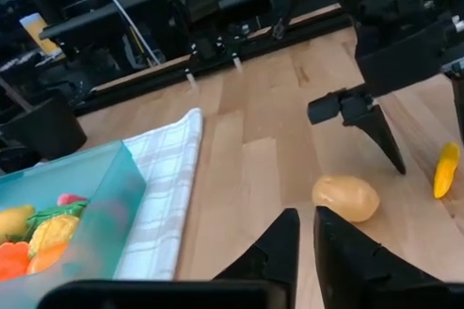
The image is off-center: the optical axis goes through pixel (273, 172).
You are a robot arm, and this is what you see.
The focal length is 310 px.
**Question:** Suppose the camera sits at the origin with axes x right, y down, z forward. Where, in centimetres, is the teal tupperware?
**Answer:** (-23.8, 10.9, 26.6)

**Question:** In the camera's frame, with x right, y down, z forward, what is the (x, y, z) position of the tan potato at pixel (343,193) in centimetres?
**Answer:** (5.8, 1.7, 25.6)

